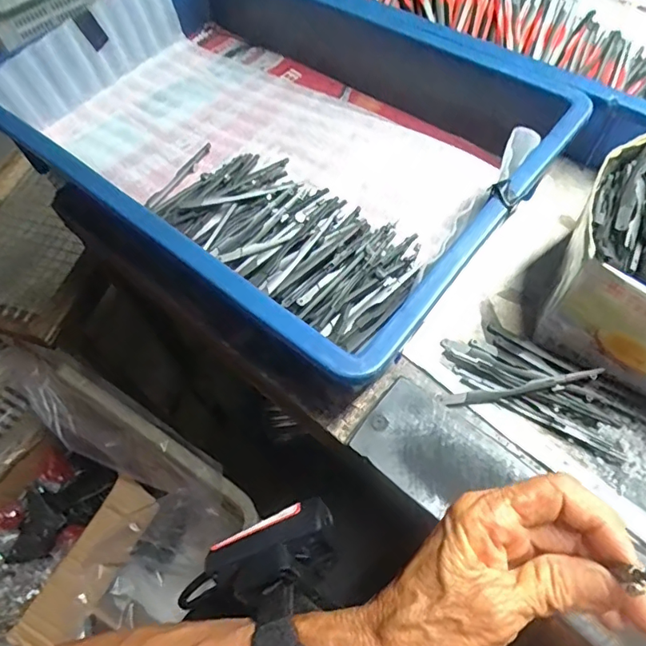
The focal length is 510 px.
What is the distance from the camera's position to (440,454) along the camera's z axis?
0.311 m

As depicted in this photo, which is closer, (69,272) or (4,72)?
(4,72)

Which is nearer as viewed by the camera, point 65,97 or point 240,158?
point 240,158

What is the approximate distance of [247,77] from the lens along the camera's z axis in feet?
1.643

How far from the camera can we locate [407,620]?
21.6 cm

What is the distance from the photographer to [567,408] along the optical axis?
12.82 inches

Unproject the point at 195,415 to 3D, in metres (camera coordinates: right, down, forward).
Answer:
(-0.236, 0.170, 0.932)

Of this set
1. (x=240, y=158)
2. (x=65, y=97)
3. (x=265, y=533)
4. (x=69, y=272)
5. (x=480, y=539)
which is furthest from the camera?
(x=69, y=272)

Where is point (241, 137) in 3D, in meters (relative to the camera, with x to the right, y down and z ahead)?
(-0.074, -0.170, 0.455)

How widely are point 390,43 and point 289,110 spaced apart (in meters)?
0.106

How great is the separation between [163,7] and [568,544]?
559 millimetres

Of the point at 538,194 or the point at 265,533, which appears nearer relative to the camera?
the point at 265,533

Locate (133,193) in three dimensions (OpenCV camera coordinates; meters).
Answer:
(-0.159, -0.110, 0.418)

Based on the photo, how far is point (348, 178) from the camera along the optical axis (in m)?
0.428

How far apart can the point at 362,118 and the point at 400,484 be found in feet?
1.027

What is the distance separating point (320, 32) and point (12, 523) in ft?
2.644

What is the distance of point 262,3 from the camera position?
0.487 m

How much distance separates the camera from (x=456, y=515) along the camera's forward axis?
0.227 meters

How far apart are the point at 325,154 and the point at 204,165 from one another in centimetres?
10.8

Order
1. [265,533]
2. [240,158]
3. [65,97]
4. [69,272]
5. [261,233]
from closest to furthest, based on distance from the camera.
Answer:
[265,533] → [261,233] → [240,158] → [65,97] → [69,272]

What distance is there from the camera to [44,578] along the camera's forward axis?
2.294 feet

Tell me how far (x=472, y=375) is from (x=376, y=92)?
29.0 cm

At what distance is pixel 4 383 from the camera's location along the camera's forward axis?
68.5cm
